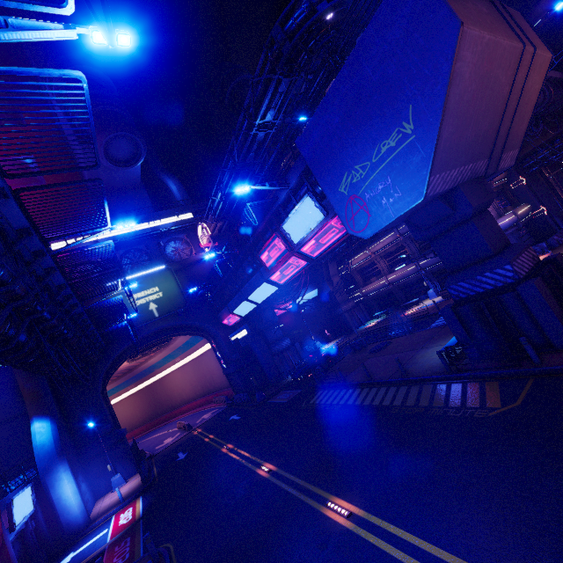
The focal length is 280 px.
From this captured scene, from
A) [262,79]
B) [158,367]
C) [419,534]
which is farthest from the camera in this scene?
[158,367]

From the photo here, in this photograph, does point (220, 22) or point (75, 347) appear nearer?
point (75, 347)

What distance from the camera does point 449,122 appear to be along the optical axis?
9641 mm

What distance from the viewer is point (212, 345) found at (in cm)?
3809

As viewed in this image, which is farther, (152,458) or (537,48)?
(152,458)

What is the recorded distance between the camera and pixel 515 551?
5.50m

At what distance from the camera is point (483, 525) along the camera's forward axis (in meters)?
6.26

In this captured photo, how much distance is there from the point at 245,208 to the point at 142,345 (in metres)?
24.5

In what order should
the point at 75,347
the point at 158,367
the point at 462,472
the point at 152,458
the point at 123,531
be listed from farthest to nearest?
the point at 158,367 → the point at 152,458 → the point at 75,347 → the point at 123,531 → the point at 462,472

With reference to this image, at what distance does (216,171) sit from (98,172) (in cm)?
1817

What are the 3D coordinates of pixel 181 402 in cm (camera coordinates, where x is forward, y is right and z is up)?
(5075, -1800, -2181)

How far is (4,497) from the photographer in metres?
15.6

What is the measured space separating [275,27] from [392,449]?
82.3 feet

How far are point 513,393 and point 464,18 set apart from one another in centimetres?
1229

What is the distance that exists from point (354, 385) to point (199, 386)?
35.5 metres

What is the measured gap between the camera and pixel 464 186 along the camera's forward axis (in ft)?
39.6

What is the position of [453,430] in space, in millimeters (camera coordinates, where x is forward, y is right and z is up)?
(9719, 5938, -5148)

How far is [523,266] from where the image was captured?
38.8 ft

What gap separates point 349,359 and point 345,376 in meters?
4.42

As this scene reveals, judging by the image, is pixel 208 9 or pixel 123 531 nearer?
pixel 123 531

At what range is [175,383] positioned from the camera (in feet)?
167

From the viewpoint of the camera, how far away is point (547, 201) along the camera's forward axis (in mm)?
32875

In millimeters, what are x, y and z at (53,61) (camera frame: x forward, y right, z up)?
(35625, -28890, 27888)
